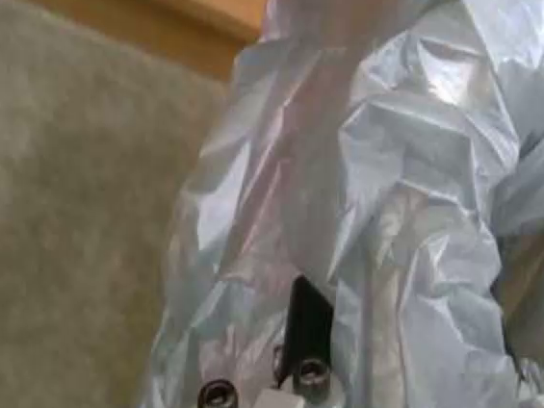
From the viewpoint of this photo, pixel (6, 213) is 34 cm away.
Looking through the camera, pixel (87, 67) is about 40 cm away.
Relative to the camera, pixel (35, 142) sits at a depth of 36 cm.
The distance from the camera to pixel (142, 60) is 41 cm.
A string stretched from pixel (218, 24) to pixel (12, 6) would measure 16 cm.
